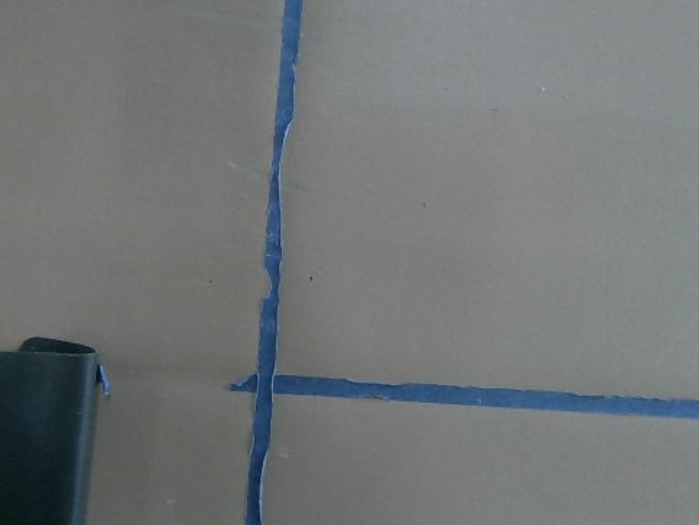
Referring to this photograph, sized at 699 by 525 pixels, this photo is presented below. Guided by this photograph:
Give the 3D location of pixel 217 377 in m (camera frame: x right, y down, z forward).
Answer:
(-0.072, 0.062, 0.363)

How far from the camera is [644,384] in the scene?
0.366 m

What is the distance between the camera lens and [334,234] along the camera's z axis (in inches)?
14.52

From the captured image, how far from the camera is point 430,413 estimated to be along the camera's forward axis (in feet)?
1.193

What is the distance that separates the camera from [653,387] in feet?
1.201

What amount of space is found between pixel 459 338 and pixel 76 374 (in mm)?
203

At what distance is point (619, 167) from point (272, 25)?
209 millimetres

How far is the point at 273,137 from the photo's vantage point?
14.64 inches

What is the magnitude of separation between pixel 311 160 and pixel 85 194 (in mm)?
128

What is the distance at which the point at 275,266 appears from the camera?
36.7 centimetres

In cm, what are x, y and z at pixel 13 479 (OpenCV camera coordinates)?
(-17.5, 11.3, 34.8)

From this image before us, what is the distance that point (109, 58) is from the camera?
374 millimetres

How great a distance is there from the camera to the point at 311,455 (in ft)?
1.186

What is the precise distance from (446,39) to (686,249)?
0.174 metres

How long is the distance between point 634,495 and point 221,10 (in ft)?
1.136

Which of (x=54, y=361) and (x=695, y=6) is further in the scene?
(x=695, y=6)

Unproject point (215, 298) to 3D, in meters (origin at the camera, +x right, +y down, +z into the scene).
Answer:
(-0.073, 0.020, 0.366)

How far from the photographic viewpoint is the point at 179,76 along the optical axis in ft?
1.226

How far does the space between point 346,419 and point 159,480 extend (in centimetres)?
10.5
